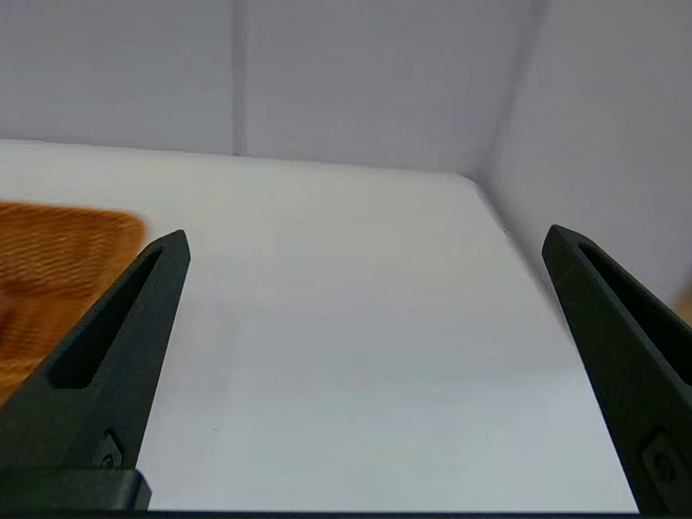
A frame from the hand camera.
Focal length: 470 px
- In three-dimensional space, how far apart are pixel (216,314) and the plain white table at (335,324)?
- 0.102 m
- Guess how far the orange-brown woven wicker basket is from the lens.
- 0.363 m
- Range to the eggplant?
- I can't see the eggplant here.
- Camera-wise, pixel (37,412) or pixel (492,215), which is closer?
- pixel (37,412)
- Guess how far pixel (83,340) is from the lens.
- 0.085 m
